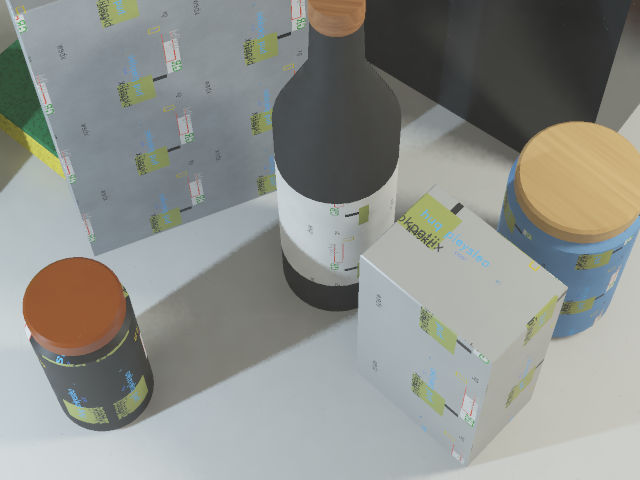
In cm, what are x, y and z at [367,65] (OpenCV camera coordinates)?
(2.6, -9.7, 76.9)

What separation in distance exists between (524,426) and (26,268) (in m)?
0.361

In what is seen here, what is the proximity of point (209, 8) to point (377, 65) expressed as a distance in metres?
0.277

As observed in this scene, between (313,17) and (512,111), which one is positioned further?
(512,111)

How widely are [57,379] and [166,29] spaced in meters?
0.223

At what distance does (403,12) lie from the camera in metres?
0.973

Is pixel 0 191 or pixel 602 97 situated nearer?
pixel 602 97

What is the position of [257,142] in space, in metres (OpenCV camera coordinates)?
(-0.042, -0.066, 0.936)

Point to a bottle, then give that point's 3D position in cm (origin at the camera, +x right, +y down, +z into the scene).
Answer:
(334, 158), at (0.8, -4.6, 78.6)

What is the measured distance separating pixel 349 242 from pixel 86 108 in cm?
18.1

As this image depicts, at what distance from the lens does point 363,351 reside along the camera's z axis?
35.22 inches

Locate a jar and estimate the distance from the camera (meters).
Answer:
[575,213], 0.821 meters

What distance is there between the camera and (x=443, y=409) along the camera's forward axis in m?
0.858

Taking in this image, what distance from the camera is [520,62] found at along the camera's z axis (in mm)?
928

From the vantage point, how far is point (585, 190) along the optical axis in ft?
2.719

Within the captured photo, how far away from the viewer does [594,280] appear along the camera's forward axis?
0.867 metres

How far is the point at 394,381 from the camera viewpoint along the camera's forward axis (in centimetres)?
89.0

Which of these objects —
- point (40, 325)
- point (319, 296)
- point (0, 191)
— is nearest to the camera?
point (40, 325)

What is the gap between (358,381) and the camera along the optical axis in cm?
93.1
